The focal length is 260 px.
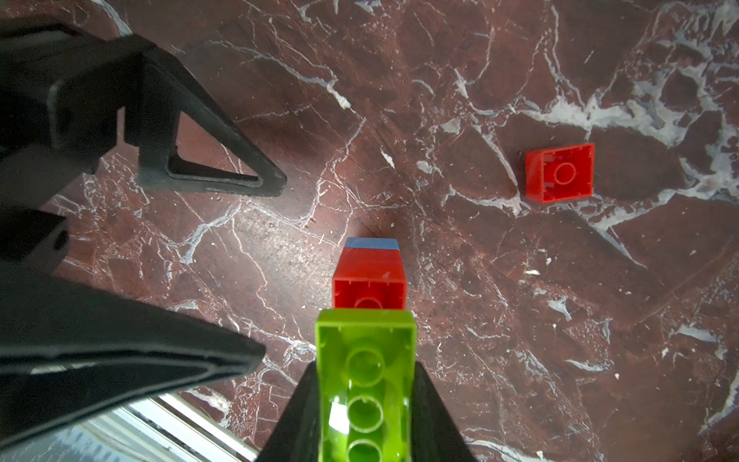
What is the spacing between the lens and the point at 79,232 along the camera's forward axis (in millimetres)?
222

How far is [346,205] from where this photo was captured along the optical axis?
20.4 centimetres

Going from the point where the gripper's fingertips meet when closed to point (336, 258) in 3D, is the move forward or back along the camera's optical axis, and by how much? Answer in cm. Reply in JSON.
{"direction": "forward", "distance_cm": 12.0}

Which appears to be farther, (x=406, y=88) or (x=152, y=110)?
(x=406, y=88)

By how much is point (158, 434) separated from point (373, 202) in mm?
320

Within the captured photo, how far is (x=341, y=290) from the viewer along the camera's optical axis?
113 millimetres

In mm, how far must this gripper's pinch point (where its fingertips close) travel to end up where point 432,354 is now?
160

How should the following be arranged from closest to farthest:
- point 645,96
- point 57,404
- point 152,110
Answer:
point 57,404, point 152,110, point 645,96

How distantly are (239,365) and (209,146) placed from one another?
0.173 metres

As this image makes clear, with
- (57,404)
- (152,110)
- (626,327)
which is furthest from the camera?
(626,327)

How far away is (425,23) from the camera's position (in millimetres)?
172

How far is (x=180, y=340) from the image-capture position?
0.212 ft

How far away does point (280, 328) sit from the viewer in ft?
0.768

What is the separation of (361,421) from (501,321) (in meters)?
0.182

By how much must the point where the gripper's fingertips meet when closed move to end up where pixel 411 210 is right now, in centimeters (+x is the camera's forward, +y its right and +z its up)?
(10.7, 3.6, 6.2)

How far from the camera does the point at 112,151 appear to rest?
20.4 cm

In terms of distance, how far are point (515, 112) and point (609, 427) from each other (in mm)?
284

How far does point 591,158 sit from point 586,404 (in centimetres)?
21.3

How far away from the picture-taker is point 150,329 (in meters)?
0.060

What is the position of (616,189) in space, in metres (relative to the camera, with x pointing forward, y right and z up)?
(0.191, 0.186, 0.025)

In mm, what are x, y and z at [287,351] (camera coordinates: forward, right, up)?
(240, -70, -107)

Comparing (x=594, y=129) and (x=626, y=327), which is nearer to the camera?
(x=594, y=129)

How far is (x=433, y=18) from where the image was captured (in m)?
0.172

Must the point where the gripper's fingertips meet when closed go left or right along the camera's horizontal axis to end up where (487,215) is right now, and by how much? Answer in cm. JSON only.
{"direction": "right", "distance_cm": 9.5}

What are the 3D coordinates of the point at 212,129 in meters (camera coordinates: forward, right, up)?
(0.131, -0.077, 0.046)

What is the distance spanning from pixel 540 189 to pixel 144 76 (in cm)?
22.5
